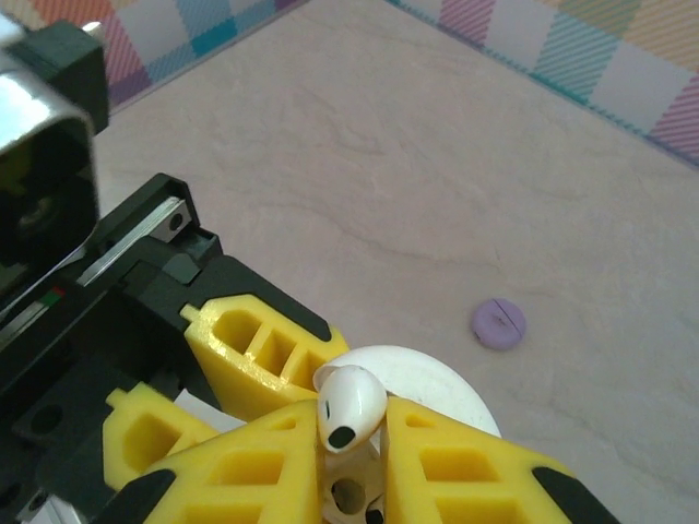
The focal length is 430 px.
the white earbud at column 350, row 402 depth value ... 7.8 centimeters
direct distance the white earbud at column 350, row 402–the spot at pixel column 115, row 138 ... 62.2 centimeters
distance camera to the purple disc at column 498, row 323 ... 40.4 centimeters
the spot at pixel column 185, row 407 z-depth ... 40.2 centimeters
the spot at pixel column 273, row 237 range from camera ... 48.8 centimeters
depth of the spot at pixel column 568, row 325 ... 42.1 centimeters
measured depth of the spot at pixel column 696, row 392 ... 38.5 centimeters
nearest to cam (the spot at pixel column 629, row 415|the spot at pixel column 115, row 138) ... the spot at pixel column 629, row 415
